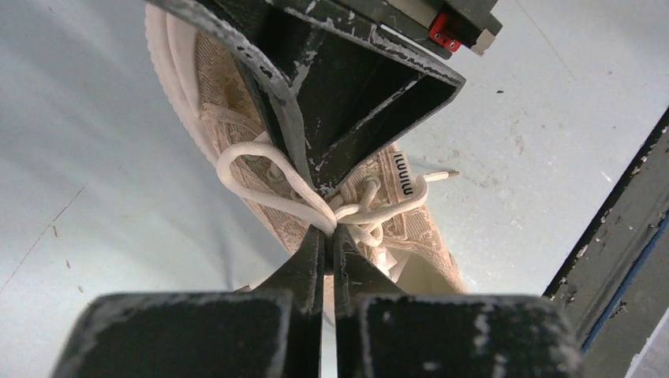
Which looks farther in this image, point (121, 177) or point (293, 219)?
point (121, 177)

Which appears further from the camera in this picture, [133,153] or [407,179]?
[133,153]

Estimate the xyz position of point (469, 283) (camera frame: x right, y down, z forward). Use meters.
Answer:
(0.102, 0.072, 0.259)

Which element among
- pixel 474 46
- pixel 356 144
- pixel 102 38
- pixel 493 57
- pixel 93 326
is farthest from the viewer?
pixel 493 57

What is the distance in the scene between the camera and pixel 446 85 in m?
0.11

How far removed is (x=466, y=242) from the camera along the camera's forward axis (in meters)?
0.26

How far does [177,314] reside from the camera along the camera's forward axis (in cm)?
3.3

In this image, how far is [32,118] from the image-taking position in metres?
0.18

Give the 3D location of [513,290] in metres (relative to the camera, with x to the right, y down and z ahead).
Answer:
(0.142, 0.081, 0.271)

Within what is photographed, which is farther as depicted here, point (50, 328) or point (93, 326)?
point (50, 328)

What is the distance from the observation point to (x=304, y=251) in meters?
0.11

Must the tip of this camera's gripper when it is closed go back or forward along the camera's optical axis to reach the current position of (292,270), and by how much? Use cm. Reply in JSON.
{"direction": "back", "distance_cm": 5.8}

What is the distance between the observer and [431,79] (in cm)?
11.5

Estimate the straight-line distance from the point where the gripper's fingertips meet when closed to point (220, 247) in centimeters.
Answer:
9.2

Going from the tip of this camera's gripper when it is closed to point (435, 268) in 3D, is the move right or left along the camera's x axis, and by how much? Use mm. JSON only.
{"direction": "right", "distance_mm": 54}

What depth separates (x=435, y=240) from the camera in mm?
172

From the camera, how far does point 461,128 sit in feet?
0.81

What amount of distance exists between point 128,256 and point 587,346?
1.197ft

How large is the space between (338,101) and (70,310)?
194 millimetres

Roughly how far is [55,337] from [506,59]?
13.44 inches

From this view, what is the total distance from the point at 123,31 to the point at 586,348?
1.368 feet

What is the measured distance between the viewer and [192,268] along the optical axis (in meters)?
0.20

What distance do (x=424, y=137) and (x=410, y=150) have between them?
14mm

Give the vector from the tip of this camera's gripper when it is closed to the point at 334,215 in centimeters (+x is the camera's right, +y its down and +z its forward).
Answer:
(0.2, -0.6, 0.2)

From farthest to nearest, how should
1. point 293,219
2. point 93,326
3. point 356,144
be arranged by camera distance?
1. point 293,219
2. point 356,144
3. point 93,326

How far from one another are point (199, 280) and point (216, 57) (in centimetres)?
13.0

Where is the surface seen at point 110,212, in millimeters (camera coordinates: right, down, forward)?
(-128, 13, 190)
